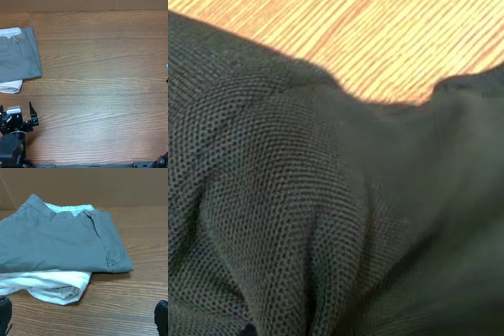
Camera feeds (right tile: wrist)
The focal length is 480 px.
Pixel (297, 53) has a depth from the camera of 0.322 m.
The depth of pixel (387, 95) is 0.310 m.
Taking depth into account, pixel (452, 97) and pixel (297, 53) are 0.104 m apart.
